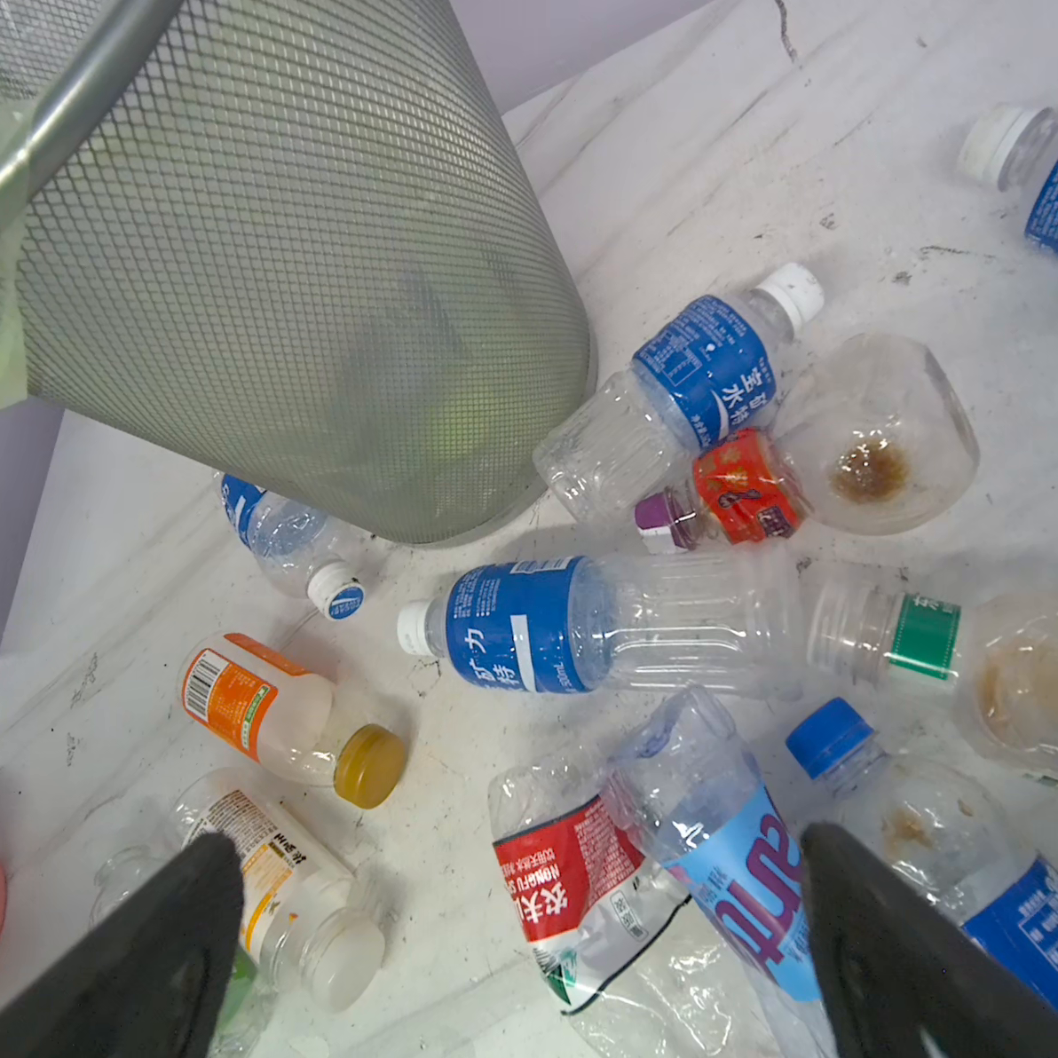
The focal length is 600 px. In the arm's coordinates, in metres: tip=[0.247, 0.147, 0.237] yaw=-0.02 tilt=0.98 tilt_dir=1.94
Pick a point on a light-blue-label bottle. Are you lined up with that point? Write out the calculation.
Light-blue-label bottle: at (732, 858)
Where the gripper would land if lowered vertically: (701, 821)
Error right in the image ≈ 0.008 m
Error up in the image ≈ -0.010 m
Image right, in the arm's axes = (cos(yaw), sin(yaw)) = (cos(-0.02), sin(-0.02)) = (1.000, -0.020)
Image up, in the arm's axes = (-sin(yaw), cos(yaw)) = (0.020, 1.000)
Move = error right × image right + error up × image up = 0.008 × (1.000, -0.020) + (-0.010) × (0.020, 1.000) = (0.008, -0.010) m
Target = tip + move = (0.247, 0.147) + (0.008, -0.010) = (0.255, 0.137) m
Length of the move = √(0.008² + (-0.010)²) = 0.013 m
Lined up (within 0.02 m)? 0.013 < 0.02, so yes
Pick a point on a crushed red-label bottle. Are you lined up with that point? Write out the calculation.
Crushed red-label bottle: at (568, 876)
Where the gripper would land if lowered vertically: (701, 821)
Error right in the image ≈ -0.066 m
Error up in the image ≈ -0.021 m
Image right, in the arm's axes = (cos(yaw), sin(yaw)) = (cos(-0.02), sin(-0.02)) = (1.000, -0.020)
Image up, in the arm's axes = (-sin(yaw), cos(yaw)) = (0.020, 1.000)
Move = error right × image right + error up × image up = -0.066 × (1.000, -0.020) + (-0.021) × (0.020, 1.000) = (-0.066, -0.020) m
Target = tip + move = (0.247, 0.147) + (-0.066, -0.020) = (0.181, 0.127) m
Length of the move = √((-0.066)² + (-0.020)²) = 0.069 m
Lined up (within 0.02 m)? 0.069 ≥ 0.02, so no
